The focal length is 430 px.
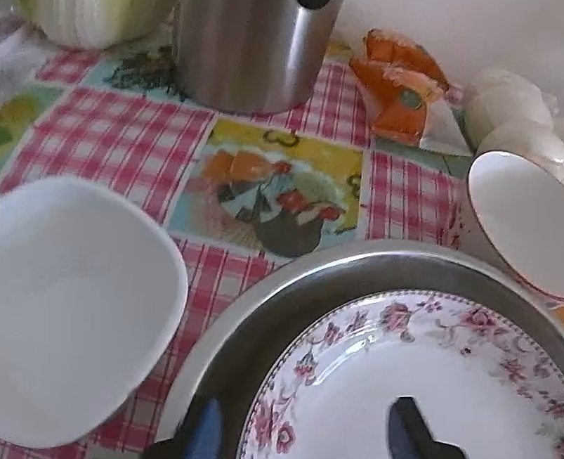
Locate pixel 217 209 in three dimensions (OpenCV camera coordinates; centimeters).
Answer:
(-4.0, -1.2, 26.5)

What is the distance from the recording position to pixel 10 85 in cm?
30.9

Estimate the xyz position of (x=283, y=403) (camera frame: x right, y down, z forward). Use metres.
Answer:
(0.000, 0.067, 0.157)

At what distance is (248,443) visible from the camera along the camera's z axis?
0.135m

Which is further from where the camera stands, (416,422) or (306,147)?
(306,147)

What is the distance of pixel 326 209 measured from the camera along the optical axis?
28.5 cm

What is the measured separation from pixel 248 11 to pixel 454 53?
0.295 meters

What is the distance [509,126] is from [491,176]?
0.065 meters

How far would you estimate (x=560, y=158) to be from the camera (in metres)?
0.287

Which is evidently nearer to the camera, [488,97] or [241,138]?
[241,138]

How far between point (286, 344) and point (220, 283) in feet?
0.280

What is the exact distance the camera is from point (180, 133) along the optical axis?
0.303 meters

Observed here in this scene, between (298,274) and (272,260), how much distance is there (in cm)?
7.2

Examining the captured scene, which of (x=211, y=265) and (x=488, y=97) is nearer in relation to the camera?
(x=211, y=265)

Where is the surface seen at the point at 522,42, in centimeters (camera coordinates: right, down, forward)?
(27.7, -23.2, 42.0)

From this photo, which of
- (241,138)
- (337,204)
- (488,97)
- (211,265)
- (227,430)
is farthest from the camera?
(488,97)

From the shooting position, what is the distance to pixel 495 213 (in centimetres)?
28.0

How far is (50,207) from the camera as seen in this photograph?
0.600ft

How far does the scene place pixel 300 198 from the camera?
285 millimetres

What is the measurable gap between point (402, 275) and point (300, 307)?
0.056 metres

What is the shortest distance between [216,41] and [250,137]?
0.252 feet

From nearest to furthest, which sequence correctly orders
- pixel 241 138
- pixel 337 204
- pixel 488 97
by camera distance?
1. pixel 337 204
2. pixel 241 138
3. pixel 488 97

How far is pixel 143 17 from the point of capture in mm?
330
